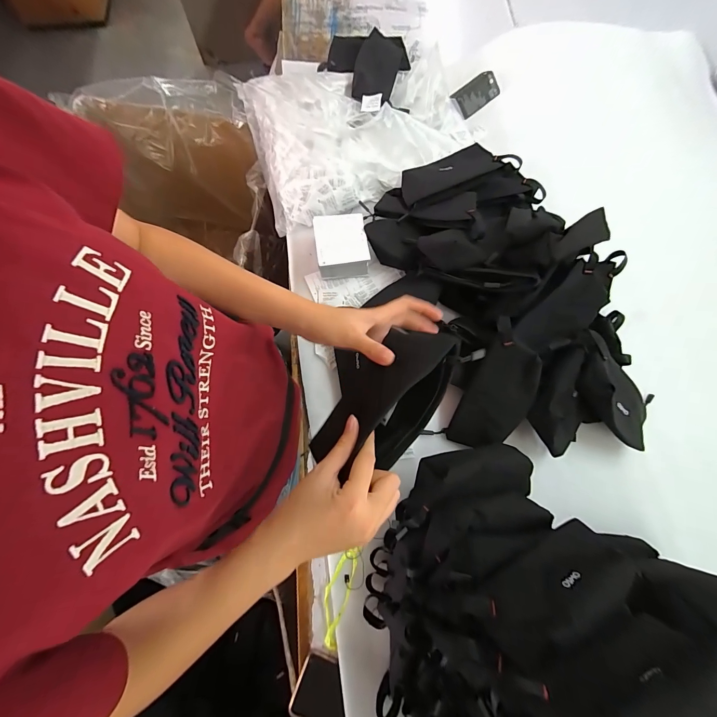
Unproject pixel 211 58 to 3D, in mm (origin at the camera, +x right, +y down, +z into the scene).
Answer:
(-761, -1551, 1684)

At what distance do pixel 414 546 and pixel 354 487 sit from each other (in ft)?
0.77

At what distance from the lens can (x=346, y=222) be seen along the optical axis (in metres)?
0.59

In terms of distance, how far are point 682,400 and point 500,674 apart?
28.85 inches

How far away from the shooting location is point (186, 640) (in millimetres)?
280

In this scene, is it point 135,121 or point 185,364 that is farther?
point 135,121

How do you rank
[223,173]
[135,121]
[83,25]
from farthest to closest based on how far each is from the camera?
[83,25] → [223,173] → [135,121]

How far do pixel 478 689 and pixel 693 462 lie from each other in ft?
2.25

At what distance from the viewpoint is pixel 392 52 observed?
748 millimetres

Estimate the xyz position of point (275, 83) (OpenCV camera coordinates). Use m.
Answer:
(-0.174, -0.572, 0.679)

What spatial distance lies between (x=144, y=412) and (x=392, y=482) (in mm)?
198

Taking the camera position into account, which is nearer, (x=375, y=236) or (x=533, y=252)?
(x=533, y=252)

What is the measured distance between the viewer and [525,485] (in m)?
0.46

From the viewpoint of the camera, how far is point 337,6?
2.759 ft

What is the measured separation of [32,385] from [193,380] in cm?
9.4

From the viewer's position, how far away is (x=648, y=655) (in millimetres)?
290

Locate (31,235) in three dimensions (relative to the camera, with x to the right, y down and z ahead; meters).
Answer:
(-0.178, -0.067, 0.178)

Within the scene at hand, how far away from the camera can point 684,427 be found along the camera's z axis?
0.70 metres

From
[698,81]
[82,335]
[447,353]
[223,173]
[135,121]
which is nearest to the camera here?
[82,335]

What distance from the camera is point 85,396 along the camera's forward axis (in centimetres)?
18.8

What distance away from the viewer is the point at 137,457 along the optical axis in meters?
0.20

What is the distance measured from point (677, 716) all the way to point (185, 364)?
17.57 inches
